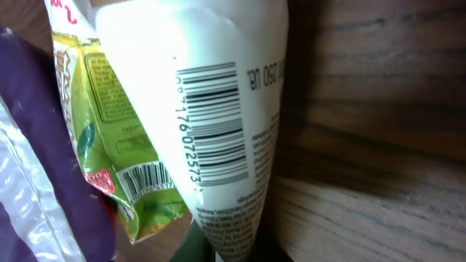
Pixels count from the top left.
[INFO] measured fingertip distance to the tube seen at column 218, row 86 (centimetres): 6
